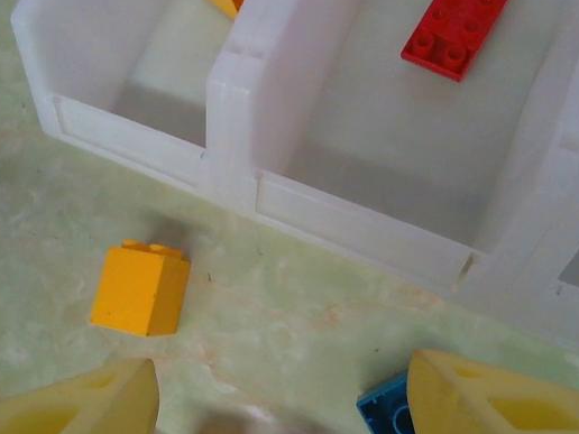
**Question:** If the robot grabbed at the view's centre and missed the orange cube seen at (141, 287), on which side of the orange cube seen at (141, 287) did that attempt land, left or right?
**Answer:** right

**Question:** After swapping the positions of the orange cube seen at (141, 287) and the blue brick seen at (393, 419) in an editor, which side of the orange cube seen at (141, 287) is the blue brick seen at (393, 419) on, right or left?
**Answer:** left

